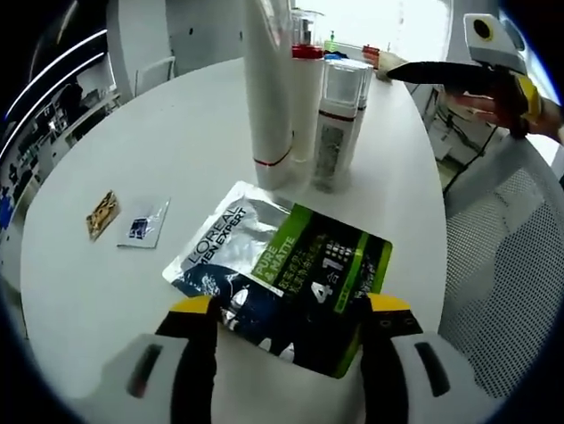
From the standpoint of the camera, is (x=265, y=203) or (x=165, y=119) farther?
(x=165, y=119)

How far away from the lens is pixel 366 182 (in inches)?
7.79

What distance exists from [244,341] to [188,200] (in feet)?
0.48

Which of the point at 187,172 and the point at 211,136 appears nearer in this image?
the point at 187,172

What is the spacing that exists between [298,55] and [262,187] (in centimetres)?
13.2

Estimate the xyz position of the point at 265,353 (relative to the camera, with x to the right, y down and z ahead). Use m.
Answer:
(-0.012, 0.096, 0.101)

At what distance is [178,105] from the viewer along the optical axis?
37.4 cm

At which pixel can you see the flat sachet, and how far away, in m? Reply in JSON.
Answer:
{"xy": [282, 270], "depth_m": 0.134}

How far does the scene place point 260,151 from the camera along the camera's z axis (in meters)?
0.15

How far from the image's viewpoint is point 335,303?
12.0cm

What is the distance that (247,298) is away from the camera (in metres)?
0.12

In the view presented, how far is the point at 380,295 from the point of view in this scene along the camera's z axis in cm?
9.7

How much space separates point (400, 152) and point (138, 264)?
0.37 m

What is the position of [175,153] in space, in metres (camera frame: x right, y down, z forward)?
(-0.157, -0.087, 0.237)

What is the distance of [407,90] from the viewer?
61.3cm

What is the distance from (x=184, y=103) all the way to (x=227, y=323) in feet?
1.64

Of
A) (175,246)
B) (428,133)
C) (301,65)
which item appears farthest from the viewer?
(428,133)

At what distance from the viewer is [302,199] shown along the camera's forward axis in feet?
0.59
